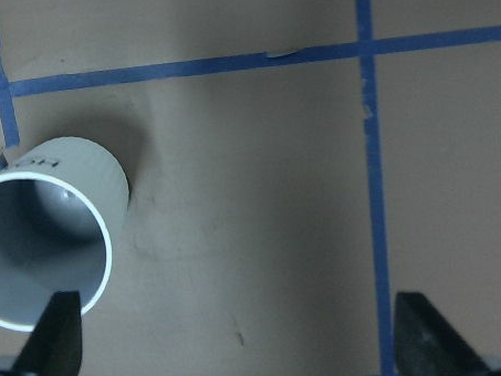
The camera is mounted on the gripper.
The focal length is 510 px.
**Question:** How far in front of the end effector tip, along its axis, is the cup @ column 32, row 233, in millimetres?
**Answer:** 132

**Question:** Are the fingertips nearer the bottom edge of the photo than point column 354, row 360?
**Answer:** no

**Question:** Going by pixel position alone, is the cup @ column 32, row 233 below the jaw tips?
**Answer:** no

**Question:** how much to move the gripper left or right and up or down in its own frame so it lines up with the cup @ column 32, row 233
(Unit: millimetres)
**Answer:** 105 left and 22 down

